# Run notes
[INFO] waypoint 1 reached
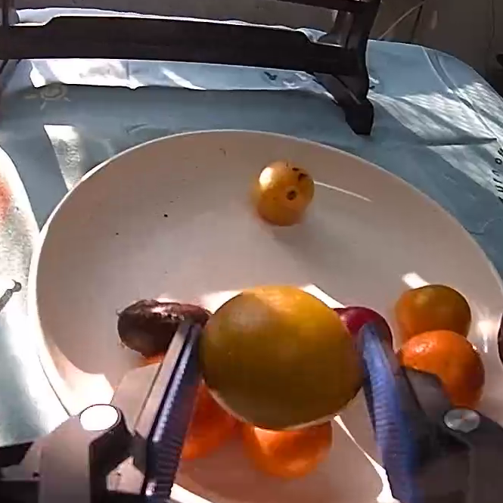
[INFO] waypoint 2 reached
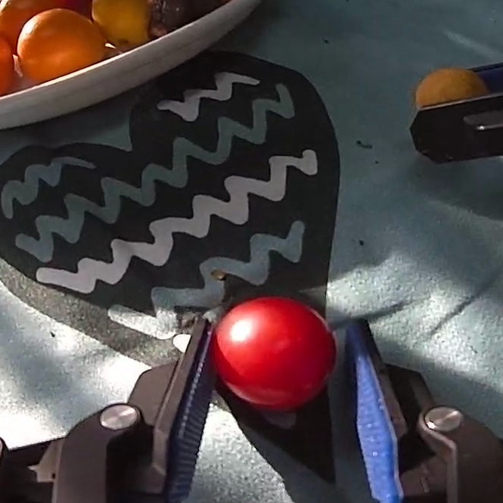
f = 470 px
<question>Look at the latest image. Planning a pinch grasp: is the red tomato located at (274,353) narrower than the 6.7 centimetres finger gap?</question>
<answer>yep</answer>
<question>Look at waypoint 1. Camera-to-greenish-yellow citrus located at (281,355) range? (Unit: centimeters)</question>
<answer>approximately 10.1 centimetres</answer>
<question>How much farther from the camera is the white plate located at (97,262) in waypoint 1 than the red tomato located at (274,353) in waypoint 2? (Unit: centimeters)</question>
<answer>12.3 centimetres</answer>
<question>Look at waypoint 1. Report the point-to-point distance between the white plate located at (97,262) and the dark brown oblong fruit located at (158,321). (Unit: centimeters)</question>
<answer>approximately 7.2 centimetres</answer>
